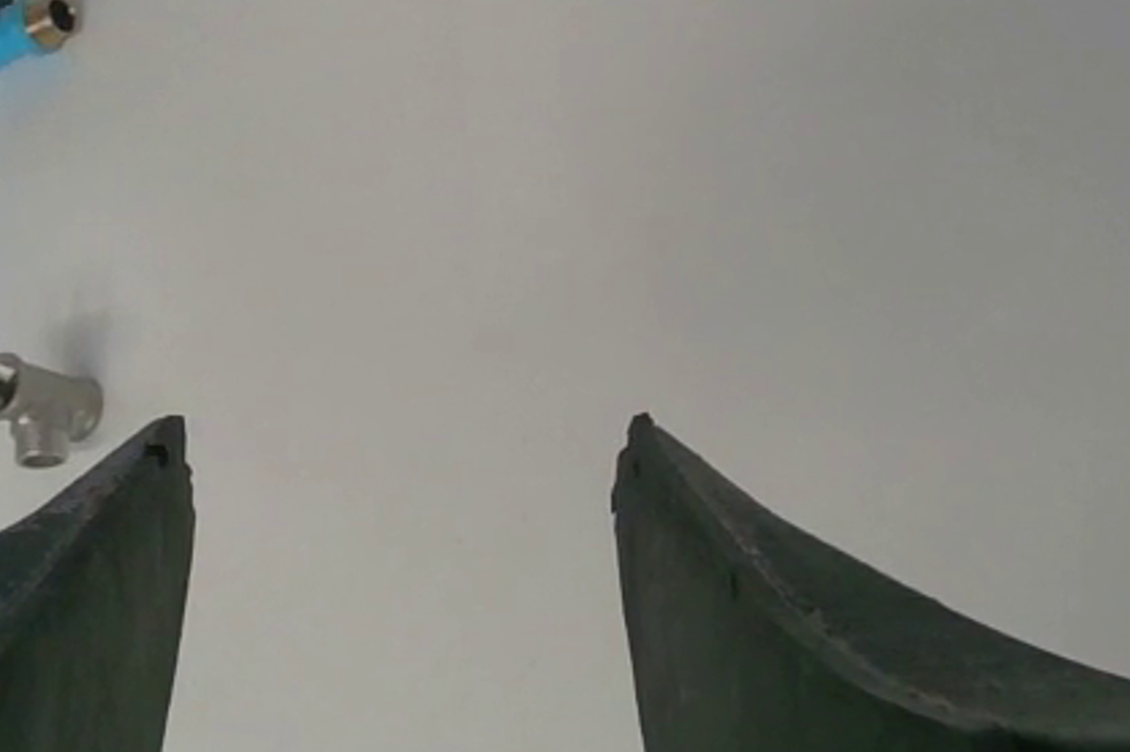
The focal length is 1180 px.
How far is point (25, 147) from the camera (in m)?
0.541
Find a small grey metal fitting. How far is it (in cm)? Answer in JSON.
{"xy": [44, 403], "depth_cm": 44.2}
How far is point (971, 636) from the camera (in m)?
0.085
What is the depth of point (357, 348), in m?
0.411
